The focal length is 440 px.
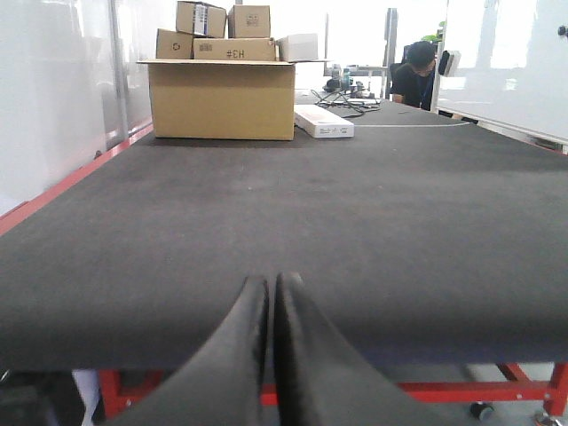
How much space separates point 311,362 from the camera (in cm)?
7.5

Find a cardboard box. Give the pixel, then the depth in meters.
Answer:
(223, 99), 1.360 meters

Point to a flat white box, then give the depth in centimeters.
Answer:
[324,122], 147.9 centimeters

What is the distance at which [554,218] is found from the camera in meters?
0.745

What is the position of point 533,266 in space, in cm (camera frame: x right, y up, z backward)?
(34.2, -9.6, -57.8)

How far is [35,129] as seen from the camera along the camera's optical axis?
90.3 centimetres

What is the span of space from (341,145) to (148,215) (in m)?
0.761

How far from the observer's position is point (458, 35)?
198.2cm

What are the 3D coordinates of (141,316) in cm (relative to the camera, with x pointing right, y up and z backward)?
(-14.4, -13.5, -48.5)

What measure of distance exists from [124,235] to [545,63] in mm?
1388

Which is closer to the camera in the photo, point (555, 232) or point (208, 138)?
point (555, 232)

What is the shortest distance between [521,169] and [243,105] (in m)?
0.786

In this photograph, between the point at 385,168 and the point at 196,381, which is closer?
the point at 196,381

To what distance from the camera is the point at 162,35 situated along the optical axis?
132.9 cm

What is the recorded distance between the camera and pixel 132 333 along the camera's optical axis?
474 millimetres

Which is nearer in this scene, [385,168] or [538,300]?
[538,300]

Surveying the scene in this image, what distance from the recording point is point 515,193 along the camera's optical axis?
0.889m

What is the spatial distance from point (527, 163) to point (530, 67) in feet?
1.678

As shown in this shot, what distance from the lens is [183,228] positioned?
690 millimetres
